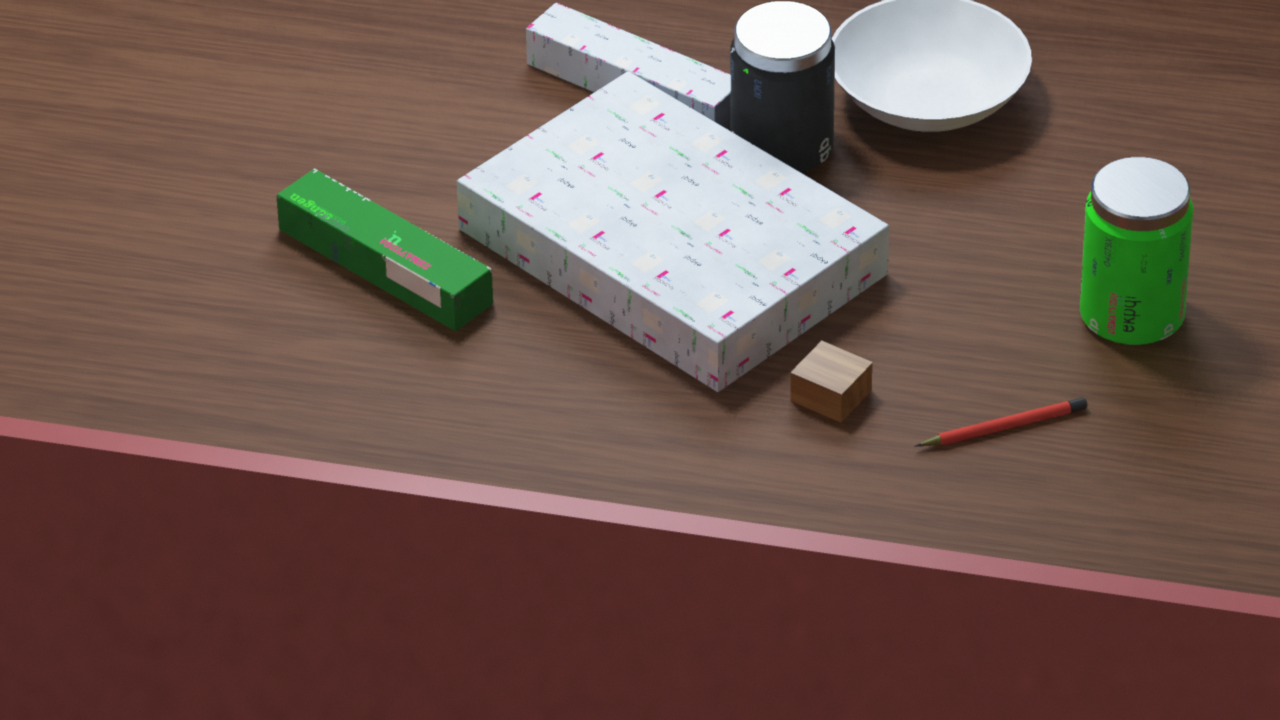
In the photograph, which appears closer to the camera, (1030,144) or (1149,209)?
(1149,209)

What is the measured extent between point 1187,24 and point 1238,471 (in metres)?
0.55

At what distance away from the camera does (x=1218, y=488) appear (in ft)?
12.09

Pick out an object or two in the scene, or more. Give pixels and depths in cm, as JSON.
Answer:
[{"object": "block", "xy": [831, 381], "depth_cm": 373.7}, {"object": "bowl", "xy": [930, 62], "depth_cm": 407.1}]

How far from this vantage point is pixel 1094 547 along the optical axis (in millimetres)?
3637

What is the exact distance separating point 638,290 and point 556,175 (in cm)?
15.5

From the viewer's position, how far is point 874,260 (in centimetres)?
385.0

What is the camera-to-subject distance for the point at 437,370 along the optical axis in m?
3.80

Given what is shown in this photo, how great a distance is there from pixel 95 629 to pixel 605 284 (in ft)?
1.56

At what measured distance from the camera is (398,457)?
12.210ft

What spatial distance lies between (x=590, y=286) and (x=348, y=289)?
0.640 feet

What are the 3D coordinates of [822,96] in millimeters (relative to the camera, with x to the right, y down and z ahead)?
(145, -210, 3927)

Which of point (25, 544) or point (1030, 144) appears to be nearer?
point (25, 544)

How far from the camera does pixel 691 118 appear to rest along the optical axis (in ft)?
12.94

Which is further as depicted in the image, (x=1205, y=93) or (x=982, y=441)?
(x=1205, y=93)

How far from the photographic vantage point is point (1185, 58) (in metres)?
4.08

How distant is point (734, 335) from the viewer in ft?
12.31

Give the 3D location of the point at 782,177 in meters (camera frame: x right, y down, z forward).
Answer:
(0.112, -0.144, 3.887)
